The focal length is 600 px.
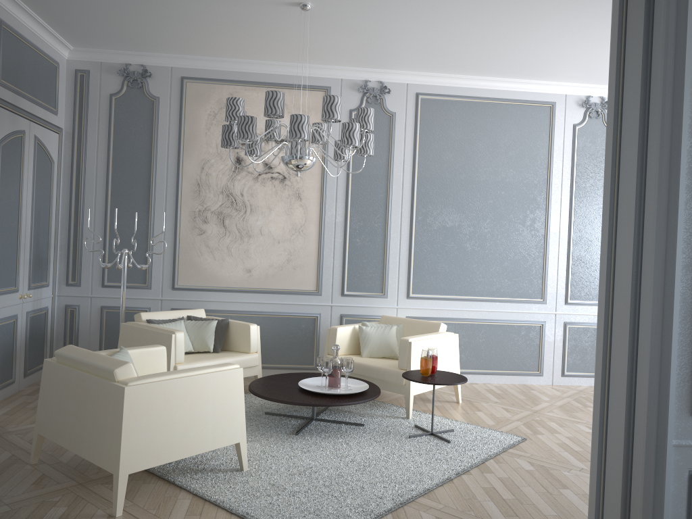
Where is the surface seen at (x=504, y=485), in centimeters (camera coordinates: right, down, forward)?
(81, 121, 307)

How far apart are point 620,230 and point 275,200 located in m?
3.66

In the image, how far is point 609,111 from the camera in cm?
203

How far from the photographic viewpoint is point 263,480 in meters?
2.97

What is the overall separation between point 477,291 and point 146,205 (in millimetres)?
3008

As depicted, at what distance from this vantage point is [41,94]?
4612 millimetres

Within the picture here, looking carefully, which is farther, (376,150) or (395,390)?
(376,150)

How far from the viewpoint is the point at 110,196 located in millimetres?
5121

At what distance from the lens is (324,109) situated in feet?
11.4

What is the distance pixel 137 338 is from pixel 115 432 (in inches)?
70.6

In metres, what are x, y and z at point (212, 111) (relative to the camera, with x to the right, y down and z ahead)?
(-1.16, -1.19, 5.19)

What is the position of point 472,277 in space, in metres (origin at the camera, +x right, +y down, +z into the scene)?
(1.14, 0.26, 5.41)

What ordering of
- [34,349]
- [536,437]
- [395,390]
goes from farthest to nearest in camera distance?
1. [34,349]
2. [395,390]
3. [536,437]

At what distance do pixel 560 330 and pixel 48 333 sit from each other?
4464 mm

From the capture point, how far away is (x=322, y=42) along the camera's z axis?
182 inches

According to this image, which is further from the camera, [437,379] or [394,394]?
[394,394]

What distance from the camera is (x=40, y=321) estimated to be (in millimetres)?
4795

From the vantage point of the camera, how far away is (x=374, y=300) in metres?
5.33

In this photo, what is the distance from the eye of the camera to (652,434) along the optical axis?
174 cm

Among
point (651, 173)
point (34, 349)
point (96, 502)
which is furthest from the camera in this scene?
point (34, 349)

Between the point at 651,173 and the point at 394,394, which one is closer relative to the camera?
the point at 651,173

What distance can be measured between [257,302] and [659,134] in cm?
395

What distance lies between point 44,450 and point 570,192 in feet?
15.1
